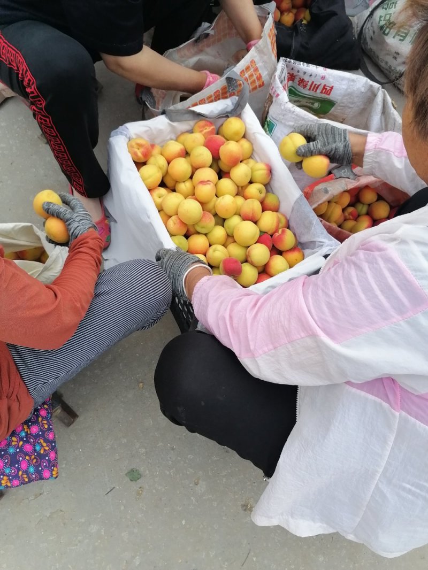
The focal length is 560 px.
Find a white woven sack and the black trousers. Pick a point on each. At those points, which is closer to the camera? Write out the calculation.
White woven sack: at (147, 219), depth ≈ 117.9 cm
Black trousers: at (224, 399), depth ≈ 101.3 cm
Compare the depths: 101.3 < 117.9
Answer: black trousers
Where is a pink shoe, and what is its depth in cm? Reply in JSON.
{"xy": [100, 224], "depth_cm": 137.3}
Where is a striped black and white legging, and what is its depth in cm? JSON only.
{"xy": [99, 325], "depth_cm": 108.0}
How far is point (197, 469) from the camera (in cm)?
127.6
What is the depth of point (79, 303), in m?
1.00
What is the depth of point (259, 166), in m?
1.27
